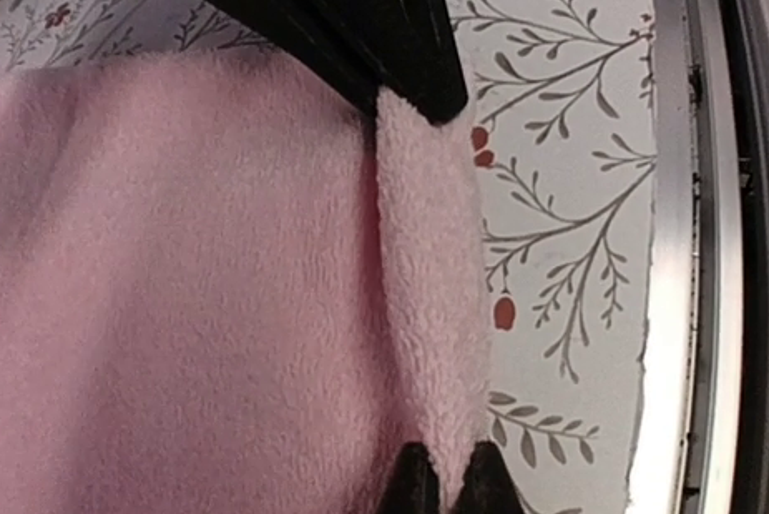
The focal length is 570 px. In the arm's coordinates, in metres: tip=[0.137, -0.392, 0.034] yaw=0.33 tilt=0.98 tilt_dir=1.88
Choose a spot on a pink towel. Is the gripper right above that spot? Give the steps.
Pink towel: pixel (205, 286)
Where the gripper would land: (450, 465)
Offset right in the picture ≈ -0.057 m
Offset up in the picture ≈ 0.038 m
Picture right, in the arm's axes = (cos(yaw), sin(yaw)) = (cos(0.33), sin(0.33)) = (0.946, 0.324)
Picture up, in the arm's axes = (-sin(yaw), cos(yaw)) = (-0.324, 0.946)
Move = offset right × picture right + offset up × picture up = -0.057 × (0.946, 0.324) + 0.038 × (-0.324, 0.946) = (-0.066, 0.017) m
Goal = tip + move = (0.137, -0.392) + (-0.066, 0.017) = (0.071, -0.375) m
Length of the move = √((-0.066)² + 0.017²) = 0.068 m
Lined up (within 0.02 m)? 0.068 ≥ 0.02, so no
